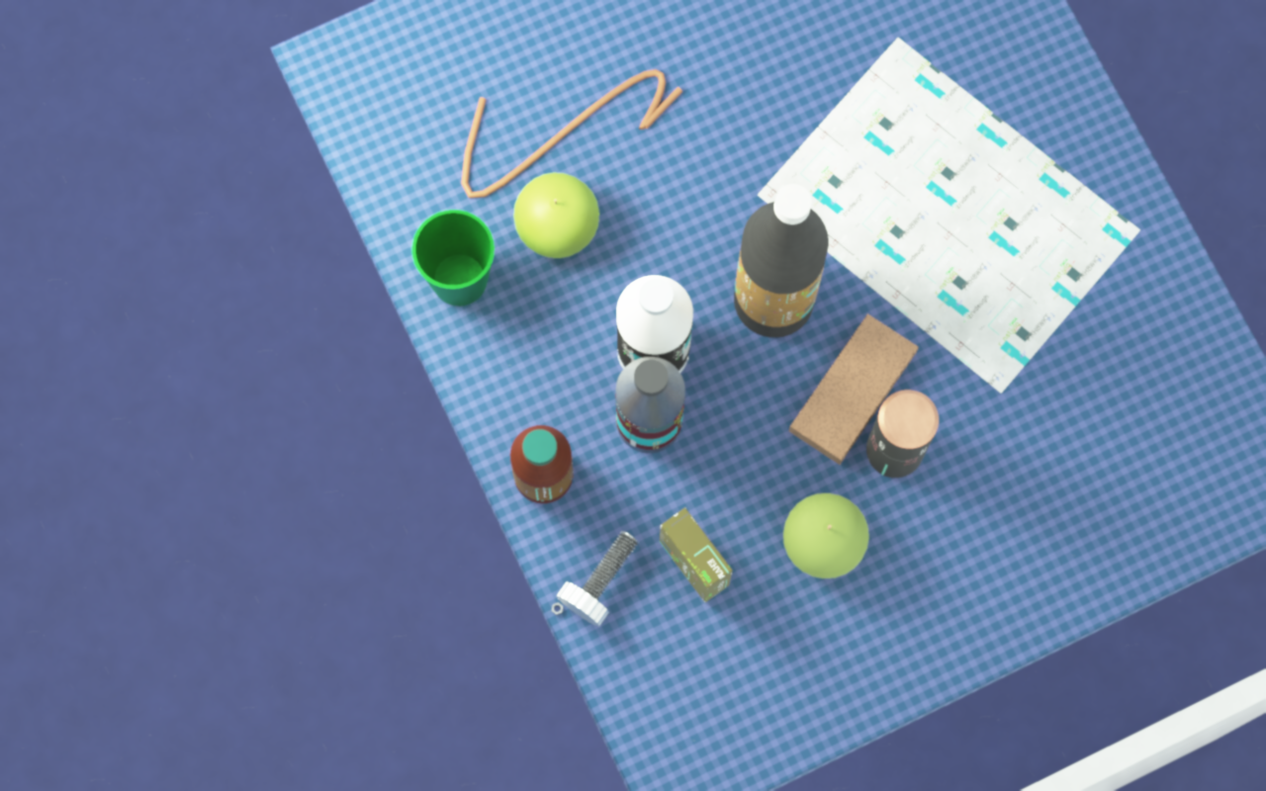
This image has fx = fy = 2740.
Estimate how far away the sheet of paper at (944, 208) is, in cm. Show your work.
Real span ≈ 29.6 cm
Edges: (829, 115), (1070, 311)
Apparent span = √((1070 − 829)² + (311 − 115)²) = 311 px
Depth = focal length × real span ÷ apparent span = 2740 × 29.6 ÷ 311 = 260.8 cm
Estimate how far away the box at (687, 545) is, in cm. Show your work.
Real span ≈ 8.0 cm
Edges: (669, 520), (721, 590)
Apparent span = √((721 − 669)² + (590 − 520)²) = 87 px
Depth = focal length × real span ÷ apparent span = 2740 × 8.0 ÷ 87 = 252.0 cm
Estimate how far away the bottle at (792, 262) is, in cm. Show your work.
Real span ≈ 7.3 cm
Edges: (740, 252), (822, 268)
Apparent span = √((822 − 740)² + (268 − 252)²) = 84 px
Depth = focal length × real span ÷ apparent span = 2740 × 7.3 ÷ 84 = 238.1 cm
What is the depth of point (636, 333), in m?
2.421
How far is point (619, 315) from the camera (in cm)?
243.2
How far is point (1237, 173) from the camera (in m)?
3.580
